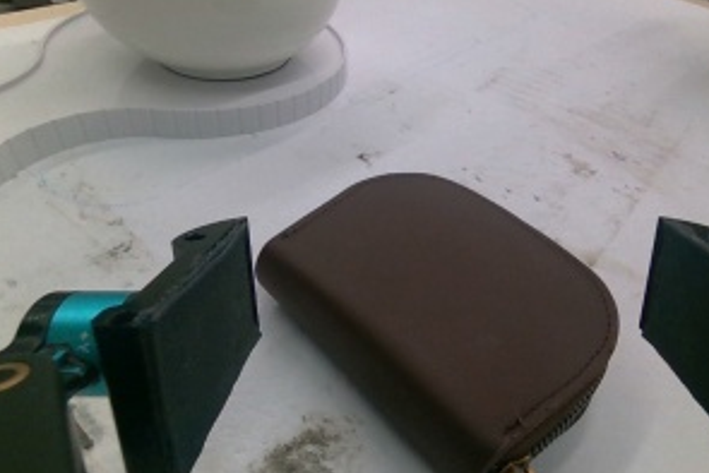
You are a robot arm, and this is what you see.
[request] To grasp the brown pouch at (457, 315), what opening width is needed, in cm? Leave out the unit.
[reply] 11.1
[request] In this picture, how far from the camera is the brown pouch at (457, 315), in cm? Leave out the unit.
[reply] 16.1
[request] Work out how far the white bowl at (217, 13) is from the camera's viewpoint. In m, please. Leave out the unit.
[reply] 0.233
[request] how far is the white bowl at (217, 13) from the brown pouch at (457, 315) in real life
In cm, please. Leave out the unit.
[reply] 17.6
